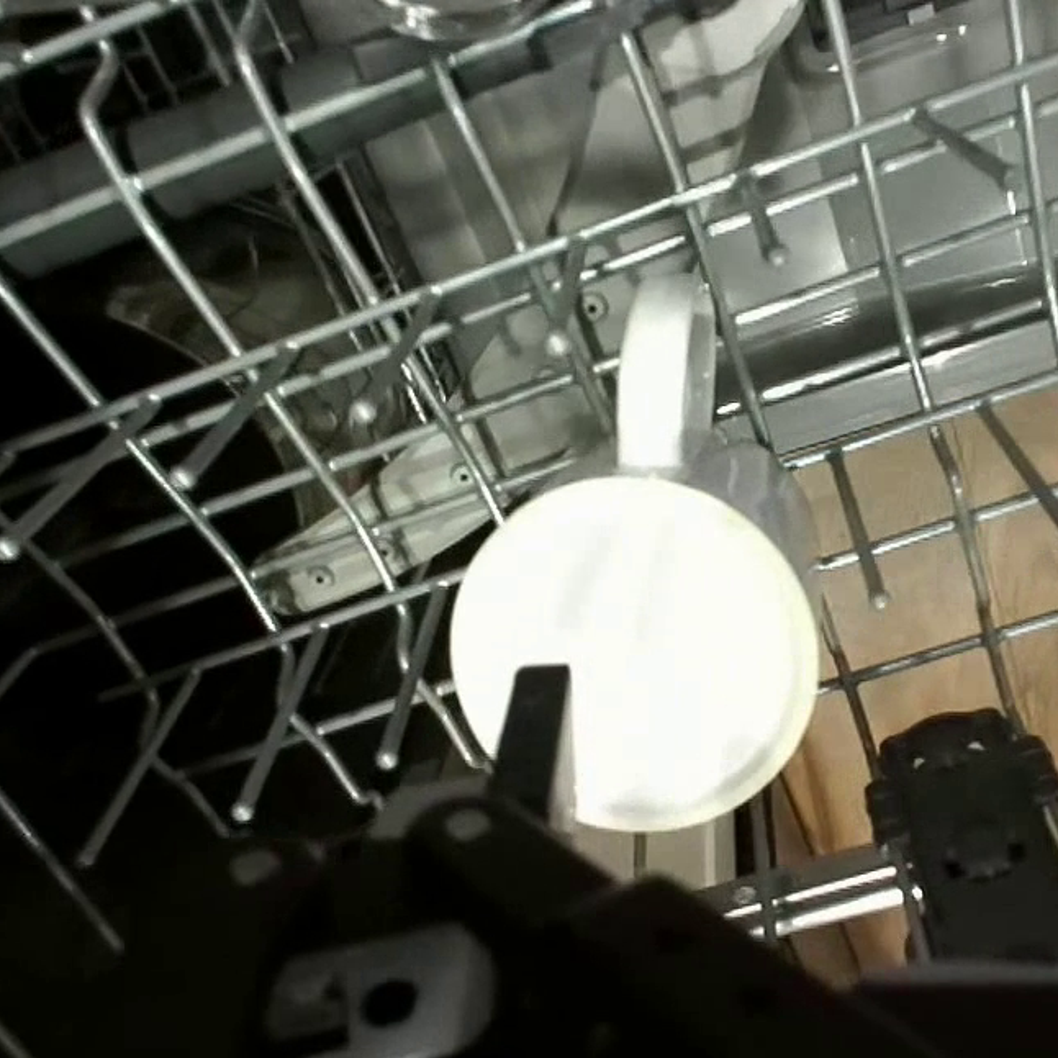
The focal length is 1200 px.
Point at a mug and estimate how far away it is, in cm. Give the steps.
Location: (675, 649)
Opposite edges: (542, 492), (820, 662)
Span in the image = √((820 - 542)² + (662 - 492)²) = 326 px
Actual span ≈ 6.9 cm
Depth = focal length · actual span / span in the image = 1200 · 6.9 / 326 = 25.4 cm
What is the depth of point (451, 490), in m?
0.37
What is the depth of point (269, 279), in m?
0.64
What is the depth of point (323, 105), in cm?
27.7
